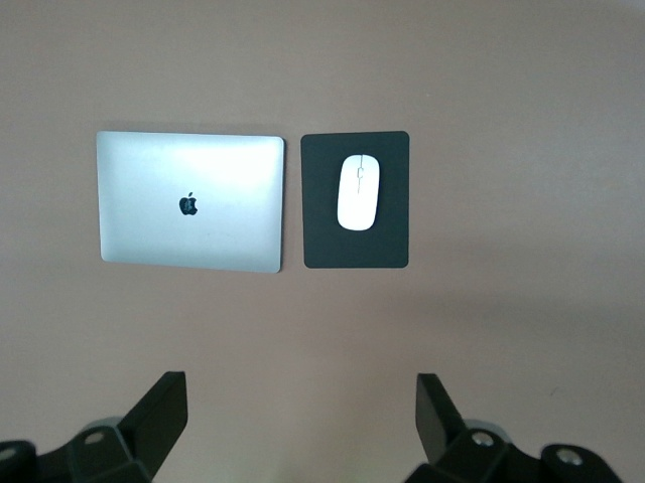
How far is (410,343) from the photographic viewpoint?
2.067 feet

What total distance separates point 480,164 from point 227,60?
413mm

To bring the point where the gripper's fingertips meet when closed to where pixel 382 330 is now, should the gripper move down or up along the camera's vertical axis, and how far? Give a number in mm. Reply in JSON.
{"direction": "down", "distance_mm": 75}

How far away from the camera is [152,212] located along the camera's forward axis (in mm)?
628

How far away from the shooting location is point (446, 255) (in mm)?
605

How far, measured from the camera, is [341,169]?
59.7 cm

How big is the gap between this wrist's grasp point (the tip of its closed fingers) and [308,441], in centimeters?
57.6

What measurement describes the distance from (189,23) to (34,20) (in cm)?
24.9

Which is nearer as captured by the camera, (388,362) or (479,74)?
(479,74)

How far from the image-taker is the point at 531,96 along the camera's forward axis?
1.845 ft

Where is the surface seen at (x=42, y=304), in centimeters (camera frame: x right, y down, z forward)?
(-49.3, 10.2, 67.4)

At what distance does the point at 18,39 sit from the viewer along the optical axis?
0.613m

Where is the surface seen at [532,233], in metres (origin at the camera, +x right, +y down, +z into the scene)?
(0.314, -0.018, 0.590)

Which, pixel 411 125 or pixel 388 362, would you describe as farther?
pixel 388 362

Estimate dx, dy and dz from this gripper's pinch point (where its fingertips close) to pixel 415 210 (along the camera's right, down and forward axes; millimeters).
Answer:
(148, -116, 435)

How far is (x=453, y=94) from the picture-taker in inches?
22.47

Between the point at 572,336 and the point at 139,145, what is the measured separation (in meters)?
0.746

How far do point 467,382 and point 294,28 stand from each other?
0.614 meters

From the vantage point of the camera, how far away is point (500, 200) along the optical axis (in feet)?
1.926

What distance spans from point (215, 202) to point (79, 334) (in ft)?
1.135

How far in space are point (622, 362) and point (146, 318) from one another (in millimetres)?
774

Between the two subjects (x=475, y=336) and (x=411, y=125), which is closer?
(x=411, y=125)

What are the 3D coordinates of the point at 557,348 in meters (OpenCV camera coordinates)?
(0.367, 0.163, 0.612)

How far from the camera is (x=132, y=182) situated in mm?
624

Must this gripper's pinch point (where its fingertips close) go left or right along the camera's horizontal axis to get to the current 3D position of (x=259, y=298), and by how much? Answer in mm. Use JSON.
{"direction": "left", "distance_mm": 98}
